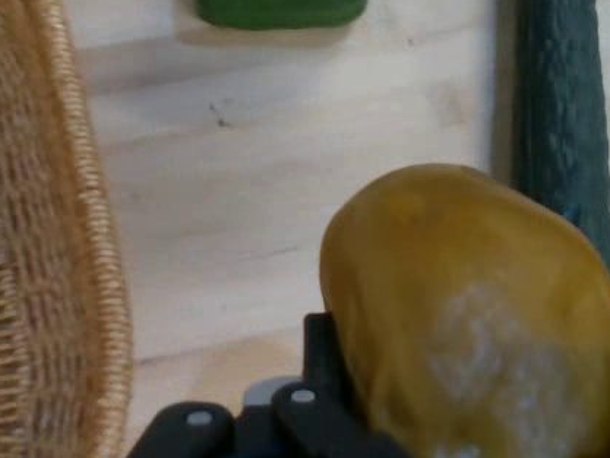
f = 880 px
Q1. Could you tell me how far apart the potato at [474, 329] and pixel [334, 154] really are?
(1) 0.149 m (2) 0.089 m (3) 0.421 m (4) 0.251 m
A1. (4) 0.251 m

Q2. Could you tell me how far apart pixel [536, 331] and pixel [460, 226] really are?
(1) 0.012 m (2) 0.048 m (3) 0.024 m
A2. (3) 0.024 m

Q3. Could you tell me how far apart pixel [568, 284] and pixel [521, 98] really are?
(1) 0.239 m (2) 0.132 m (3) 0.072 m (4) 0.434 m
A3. (1) 0.239 m

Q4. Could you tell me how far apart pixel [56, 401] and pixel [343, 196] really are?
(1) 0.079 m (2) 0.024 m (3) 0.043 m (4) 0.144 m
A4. (4) 0.144 m

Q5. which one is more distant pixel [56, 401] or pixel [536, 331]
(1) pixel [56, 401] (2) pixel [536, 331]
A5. (1) pixel [56, 401]

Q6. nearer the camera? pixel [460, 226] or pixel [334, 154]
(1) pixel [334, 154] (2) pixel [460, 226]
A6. (2) pixel [460, 226]

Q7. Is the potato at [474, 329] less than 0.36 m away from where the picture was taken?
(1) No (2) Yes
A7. (2) Yes

